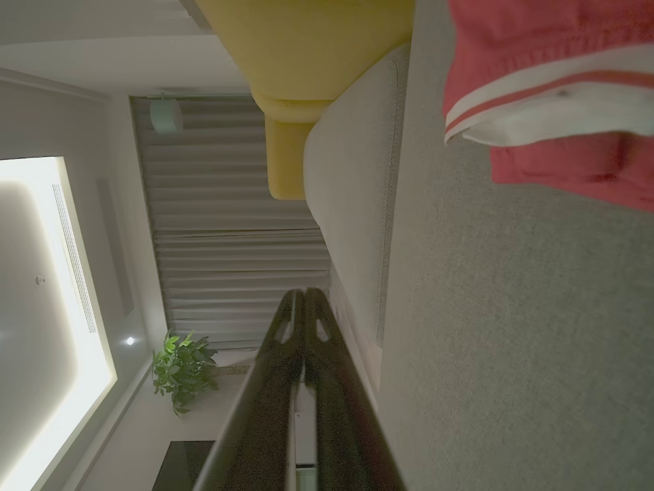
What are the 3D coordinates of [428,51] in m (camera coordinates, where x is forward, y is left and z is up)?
(0.311, -0.088, 0.169)

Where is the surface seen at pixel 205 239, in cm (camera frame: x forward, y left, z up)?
(380.7, 140.8, 7.5)

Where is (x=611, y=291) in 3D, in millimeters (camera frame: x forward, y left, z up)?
(131, -107, -18)

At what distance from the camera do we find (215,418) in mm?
3046

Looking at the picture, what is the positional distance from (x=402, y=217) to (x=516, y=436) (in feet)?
0.779

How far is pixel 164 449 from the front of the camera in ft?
8.841

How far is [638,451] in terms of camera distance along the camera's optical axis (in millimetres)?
116

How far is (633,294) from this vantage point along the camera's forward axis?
12.3 cm

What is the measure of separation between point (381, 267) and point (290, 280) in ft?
11.441

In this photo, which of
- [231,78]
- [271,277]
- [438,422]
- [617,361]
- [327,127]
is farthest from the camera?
[271,277]

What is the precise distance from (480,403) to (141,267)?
13.590 ft

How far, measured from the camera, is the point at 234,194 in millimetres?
3732

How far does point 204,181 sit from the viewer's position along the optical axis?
3653 millimetres

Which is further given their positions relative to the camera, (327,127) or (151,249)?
(151,249)

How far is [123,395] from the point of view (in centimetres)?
325.5

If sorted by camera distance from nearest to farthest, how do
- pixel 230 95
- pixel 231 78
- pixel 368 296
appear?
pixel 368 296 → pixel 231 78 → pixel 230 95

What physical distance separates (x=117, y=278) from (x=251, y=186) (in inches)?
68.56

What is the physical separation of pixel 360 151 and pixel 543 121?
546 millimetres

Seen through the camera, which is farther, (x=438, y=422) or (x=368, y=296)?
(x=368, y=296)

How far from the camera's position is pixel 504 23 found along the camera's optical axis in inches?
5.19

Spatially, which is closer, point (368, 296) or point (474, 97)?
point (474, 97)

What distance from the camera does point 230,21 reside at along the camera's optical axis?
573 millimetres

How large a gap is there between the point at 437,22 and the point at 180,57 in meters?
2.124
